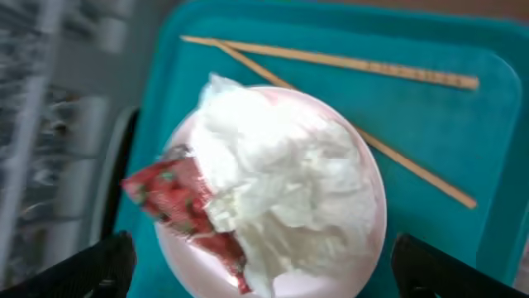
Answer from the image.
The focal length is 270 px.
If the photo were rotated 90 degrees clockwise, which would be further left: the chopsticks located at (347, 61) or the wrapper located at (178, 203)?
the wrapper
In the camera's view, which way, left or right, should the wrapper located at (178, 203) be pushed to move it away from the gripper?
left
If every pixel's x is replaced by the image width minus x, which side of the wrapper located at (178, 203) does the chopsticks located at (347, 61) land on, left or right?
left
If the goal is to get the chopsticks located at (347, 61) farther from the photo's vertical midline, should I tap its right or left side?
left
